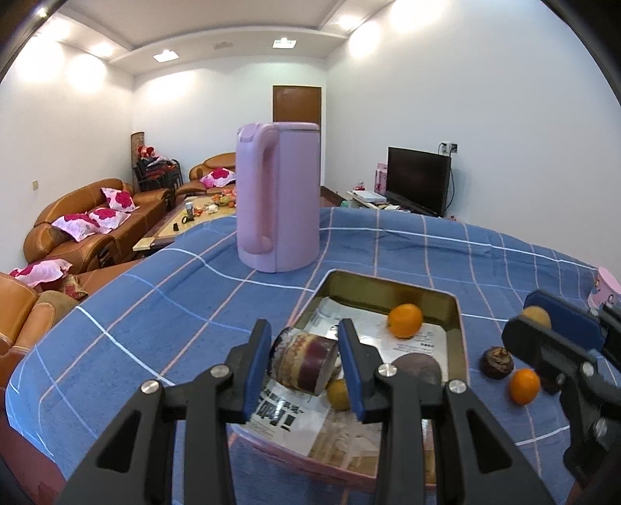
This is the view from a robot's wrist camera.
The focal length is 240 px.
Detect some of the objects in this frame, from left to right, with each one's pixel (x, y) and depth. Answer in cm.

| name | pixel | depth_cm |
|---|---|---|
| pink floral pillow | [110, 219] | 164.9 |
| pink floral pillow | [117, 200] | 200.1 |
| wooden coffee table | [160, 236] | 134.8 |
| pink floral pillow | [219, 177] | 301.6 |
| brown leather sofa | [227, 161] | 330.8 |
| pink electric kettle | [278, 164] | 27.4 |
| small yellow-green fruit | [337, 391] | 15.7 |
| orange fruit | [404, 321] | 21.4 |
| black television | [417, 181] | 161.0 |
| dark brown round fruit | [422, 366] | 14.2 |

